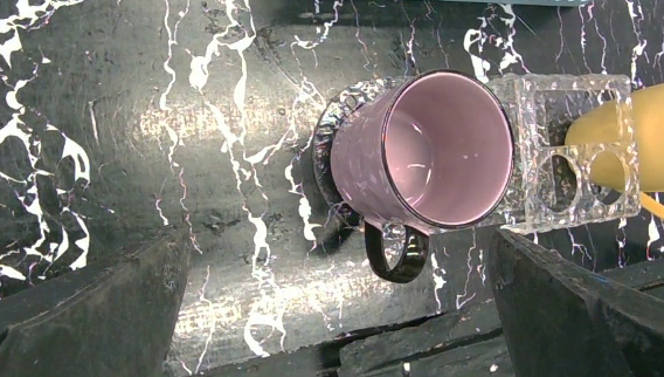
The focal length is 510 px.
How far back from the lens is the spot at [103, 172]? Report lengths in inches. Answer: About 11.7 inches
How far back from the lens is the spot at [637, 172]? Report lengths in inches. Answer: About 13.3 inches
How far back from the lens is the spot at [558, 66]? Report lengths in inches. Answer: About 17.0 inches
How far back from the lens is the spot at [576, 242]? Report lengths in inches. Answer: About 16.9 inches
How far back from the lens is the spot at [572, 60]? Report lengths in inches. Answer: About 17.3 inches
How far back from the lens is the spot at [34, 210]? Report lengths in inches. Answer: About 11.2 inches
